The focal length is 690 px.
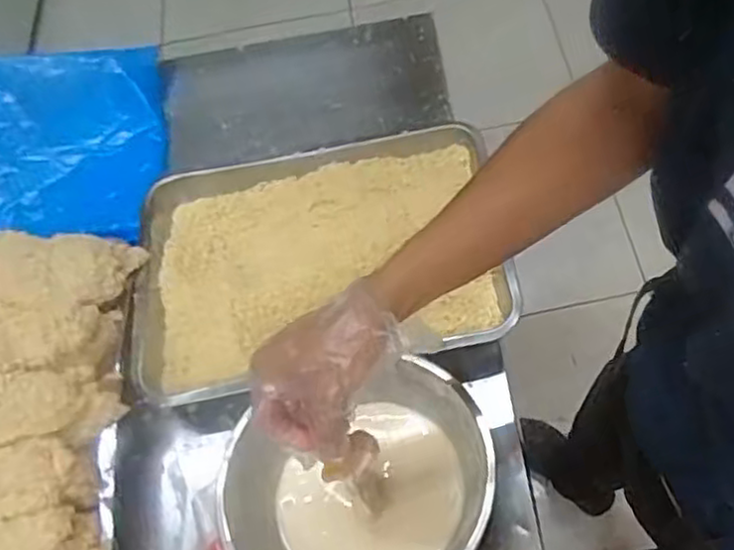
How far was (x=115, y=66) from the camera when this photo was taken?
948 mm

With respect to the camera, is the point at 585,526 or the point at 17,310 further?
the point at 585,526

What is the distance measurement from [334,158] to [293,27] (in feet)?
5.318

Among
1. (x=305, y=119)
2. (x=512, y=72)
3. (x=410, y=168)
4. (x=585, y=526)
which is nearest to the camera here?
(x=410, y=168)

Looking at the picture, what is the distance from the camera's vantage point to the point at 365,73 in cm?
93.4

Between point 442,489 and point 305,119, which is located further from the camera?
point 305,119

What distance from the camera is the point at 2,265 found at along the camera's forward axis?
74.5cm

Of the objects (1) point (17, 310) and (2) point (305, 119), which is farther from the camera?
(2) point (305, 119)

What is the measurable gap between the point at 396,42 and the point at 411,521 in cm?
62.0

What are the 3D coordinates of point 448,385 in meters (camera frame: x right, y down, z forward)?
(0.076, 0.102, 0.628)

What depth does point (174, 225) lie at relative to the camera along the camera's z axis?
84.2 cm

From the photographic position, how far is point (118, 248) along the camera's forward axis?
0.787 m

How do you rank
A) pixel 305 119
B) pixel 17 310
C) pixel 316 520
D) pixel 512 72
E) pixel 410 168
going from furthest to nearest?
pixel 512 72 > pixel 305 119 > pixel 410 168 > pixel 17 310 > pixel 316 520

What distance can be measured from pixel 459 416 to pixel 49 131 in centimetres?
63.7

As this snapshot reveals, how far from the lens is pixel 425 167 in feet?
2.654

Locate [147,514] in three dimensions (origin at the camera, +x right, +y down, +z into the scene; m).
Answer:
(-0.208, 0.233, 0.704)

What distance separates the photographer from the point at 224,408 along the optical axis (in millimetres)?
731

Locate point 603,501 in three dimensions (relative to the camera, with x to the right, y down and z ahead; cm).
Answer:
(47.1, 45.2, 130.3)

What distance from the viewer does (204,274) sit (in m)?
0.793

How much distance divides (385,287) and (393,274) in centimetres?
1.1

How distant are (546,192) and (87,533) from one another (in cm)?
48.0

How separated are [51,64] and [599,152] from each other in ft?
2.426

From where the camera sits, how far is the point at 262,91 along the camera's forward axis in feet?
3.113
